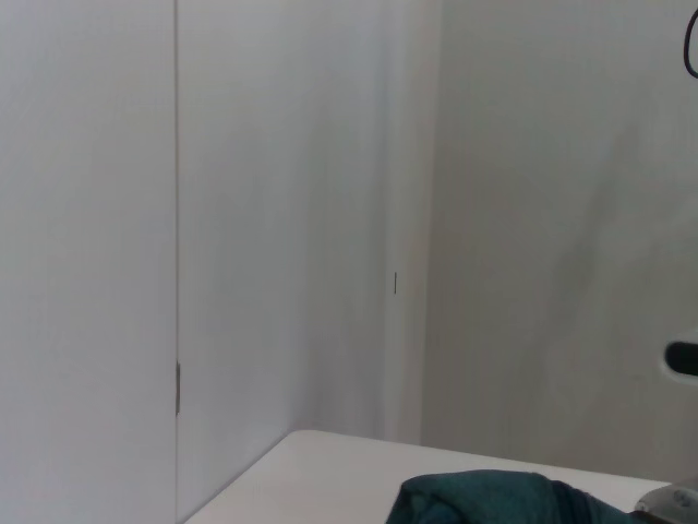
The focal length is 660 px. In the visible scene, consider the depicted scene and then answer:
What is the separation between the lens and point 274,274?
699mm

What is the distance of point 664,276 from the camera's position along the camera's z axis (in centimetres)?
142.1

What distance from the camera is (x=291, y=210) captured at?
0.729m

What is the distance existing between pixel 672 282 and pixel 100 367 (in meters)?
1.299

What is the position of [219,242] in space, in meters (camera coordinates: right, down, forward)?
(-0.107, -0.019, 0.583)

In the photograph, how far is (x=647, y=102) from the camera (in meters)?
1.399

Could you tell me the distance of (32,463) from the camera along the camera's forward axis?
39.3cm

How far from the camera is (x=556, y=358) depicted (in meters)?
1.493

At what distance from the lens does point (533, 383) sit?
1.511m

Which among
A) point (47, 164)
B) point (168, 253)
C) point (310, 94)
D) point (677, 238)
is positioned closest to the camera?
point (47, 164)

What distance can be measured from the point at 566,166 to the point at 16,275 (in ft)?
4.227

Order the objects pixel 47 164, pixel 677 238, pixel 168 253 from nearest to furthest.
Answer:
pixel 47 164 → pixel 168 253 → pixel 677 238

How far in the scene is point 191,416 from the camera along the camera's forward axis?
0.563m

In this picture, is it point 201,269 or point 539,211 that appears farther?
point 539,211

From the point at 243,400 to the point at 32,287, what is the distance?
0.311 m

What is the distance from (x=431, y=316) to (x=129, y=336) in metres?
1.148

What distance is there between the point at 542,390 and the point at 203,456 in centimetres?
109.1

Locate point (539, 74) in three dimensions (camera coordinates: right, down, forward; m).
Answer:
(0.427, -0.411, 1.447)

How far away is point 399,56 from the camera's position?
1119 millimetres

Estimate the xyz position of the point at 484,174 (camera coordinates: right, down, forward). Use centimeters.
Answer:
(32.1, -20.4, 149.5)

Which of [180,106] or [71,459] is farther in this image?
[180,106]

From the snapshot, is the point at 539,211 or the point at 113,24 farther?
the point at 539,211

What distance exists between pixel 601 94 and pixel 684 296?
46.1 centimetres
